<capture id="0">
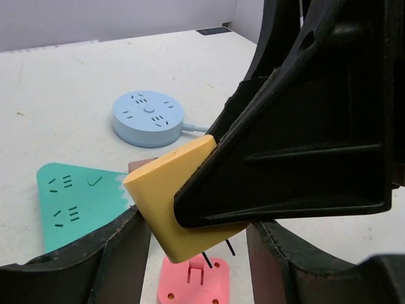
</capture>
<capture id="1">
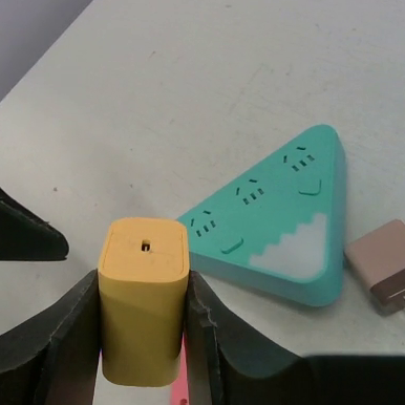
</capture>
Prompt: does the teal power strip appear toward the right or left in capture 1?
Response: right

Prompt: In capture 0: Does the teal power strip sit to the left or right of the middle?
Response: left

